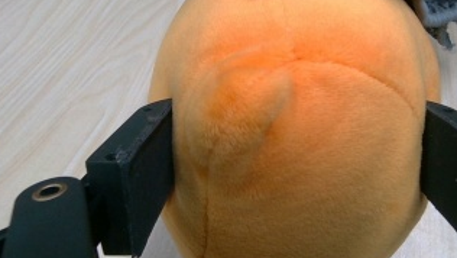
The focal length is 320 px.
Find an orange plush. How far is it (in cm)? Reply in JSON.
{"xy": [297, 73], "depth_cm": 6.7}
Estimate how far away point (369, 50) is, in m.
0.07
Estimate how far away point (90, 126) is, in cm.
19.8
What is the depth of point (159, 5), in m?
0.28
